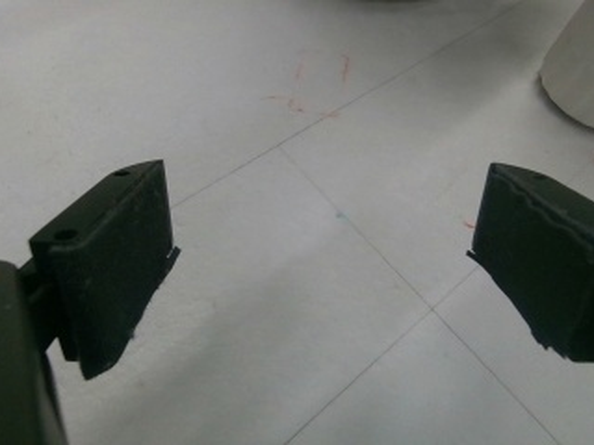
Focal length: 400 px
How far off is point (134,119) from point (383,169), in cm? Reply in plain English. Taking depth into account, point (383,169) and point (134,119) are 11.2 cm apart.
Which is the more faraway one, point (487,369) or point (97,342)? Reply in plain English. Of the pair point (487,369) and point (97,342), the one farther out is point (487,369).
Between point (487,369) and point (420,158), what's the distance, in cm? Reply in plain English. distance from point (487,369) to point (420,158) is roughly 9.0 cm
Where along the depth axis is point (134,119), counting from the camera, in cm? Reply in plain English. Point (134,119) has a depth from the camera of 17.8 cm.
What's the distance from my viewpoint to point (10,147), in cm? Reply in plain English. Measured from the camera, point (10,147) is 16.7 cm away.
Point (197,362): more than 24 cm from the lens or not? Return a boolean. false
